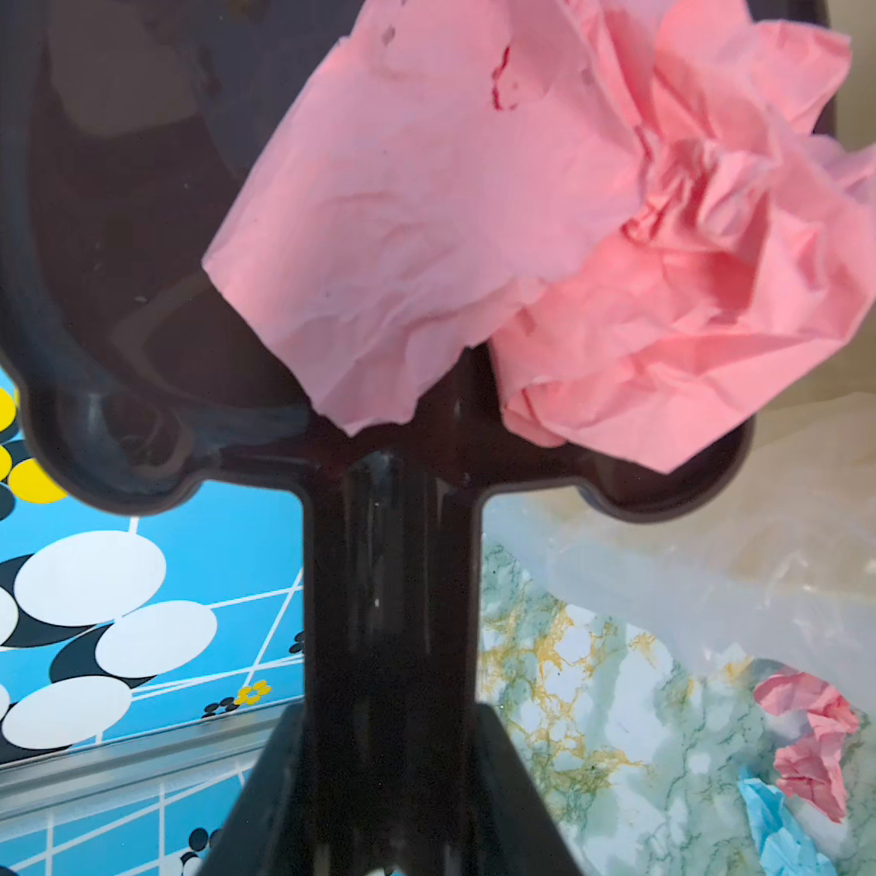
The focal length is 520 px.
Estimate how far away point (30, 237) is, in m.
0.091
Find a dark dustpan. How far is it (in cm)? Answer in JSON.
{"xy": [387, 732], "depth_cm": 8.1}
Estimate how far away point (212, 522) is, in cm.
38.2
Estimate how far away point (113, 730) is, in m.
0.468
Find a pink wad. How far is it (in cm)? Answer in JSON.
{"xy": [552, 179], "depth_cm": 7.4}
